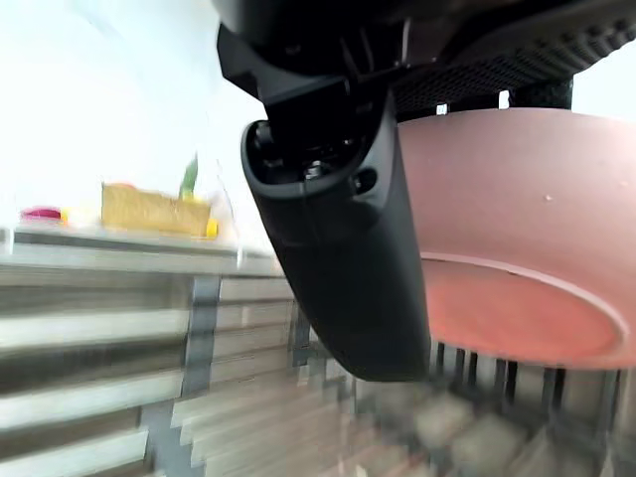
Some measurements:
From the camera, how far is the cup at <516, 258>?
The depth is 7.6 cm.
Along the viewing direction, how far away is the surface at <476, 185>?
Around 7.4 cm.
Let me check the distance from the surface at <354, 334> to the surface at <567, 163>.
Around 6.5 cm, point to point.
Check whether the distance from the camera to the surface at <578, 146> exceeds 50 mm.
Yes.
